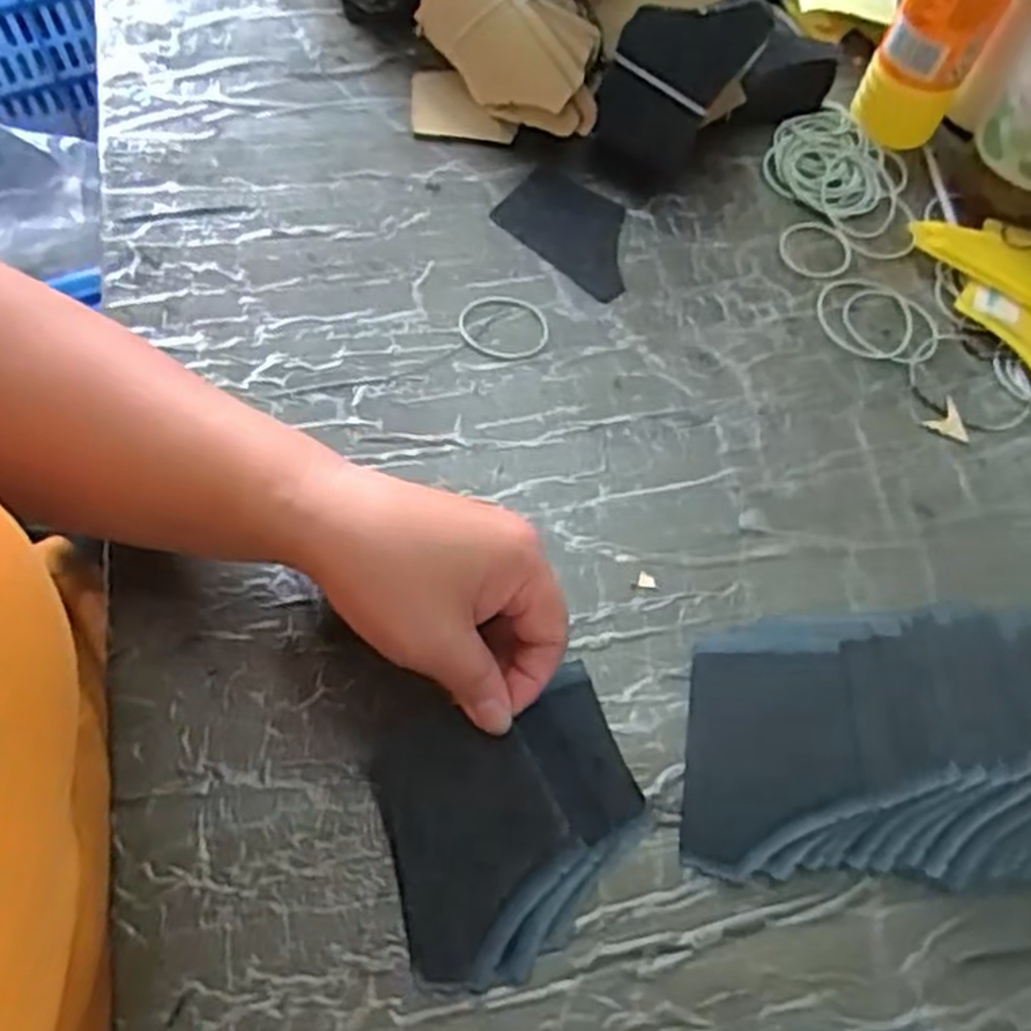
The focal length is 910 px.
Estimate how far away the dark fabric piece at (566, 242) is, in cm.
53.2
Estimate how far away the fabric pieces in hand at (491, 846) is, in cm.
37.0
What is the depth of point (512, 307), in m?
0.49
